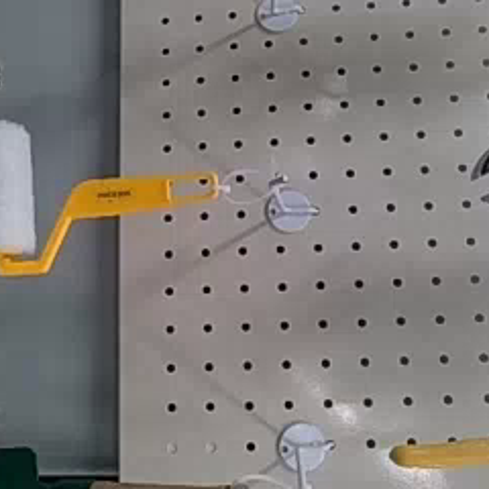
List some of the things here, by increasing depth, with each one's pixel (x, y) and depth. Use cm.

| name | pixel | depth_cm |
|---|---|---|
| white pegboard hook | [302, 447] | 32.0 |
| white pegboard hook | [290, 210] | 34.5 |

